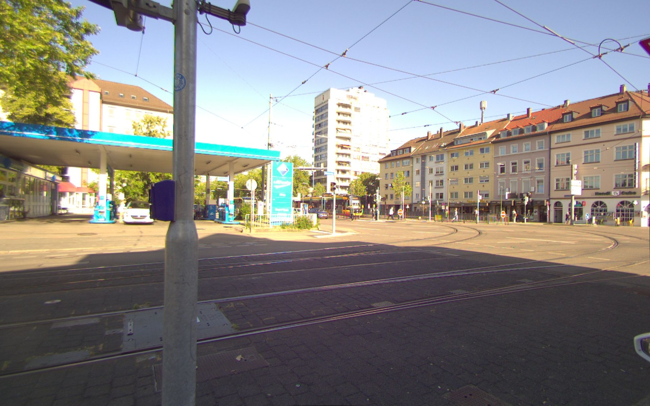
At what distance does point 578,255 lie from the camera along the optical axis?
9939 mm

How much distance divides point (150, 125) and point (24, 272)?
164 feet

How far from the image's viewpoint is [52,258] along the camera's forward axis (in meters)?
8.47

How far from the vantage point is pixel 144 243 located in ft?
42.2

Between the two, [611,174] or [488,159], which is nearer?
[611,174]

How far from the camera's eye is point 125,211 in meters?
20.7

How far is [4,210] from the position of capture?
19091 millimetres

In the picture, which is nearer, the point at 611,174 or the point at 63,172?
the point at 611,174

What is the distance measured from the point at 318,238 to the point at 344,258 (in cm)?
633

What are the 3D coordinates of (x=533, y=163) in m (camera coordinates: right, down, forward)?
(35.11, -6.91, 56.92)

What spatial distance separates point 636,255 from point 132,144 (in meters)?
23.5

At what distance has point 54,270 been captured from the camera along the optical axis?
260 inches

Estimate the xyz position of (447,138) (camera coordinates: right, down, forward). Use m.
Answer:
(27.00, -14.45, 74.80)

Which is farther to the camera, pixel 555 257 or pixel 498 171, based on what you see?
pixel 498 171

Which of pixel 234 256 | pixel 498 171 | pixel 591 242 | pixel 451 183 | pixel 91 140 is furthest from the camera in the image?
pixel 451 183

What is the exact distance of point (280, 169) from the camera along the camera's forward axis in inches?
781

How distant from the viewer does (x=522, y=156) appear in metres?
58.5

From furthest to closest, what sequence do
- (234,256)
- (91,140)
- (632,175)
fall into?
(632,175) → (91,140) → (234,256)

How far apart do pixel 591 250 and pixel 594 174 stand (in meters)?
49.7

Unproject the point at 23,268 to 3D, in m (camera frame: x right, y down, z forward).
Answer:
(-6.20, 1.24, 6.80)

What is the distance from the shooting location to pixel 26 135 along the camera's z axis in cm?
1769

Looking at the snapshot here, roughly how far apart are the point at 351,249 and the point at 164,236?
8.83 meters

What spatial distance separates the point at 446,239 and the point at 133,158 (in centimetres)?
2436
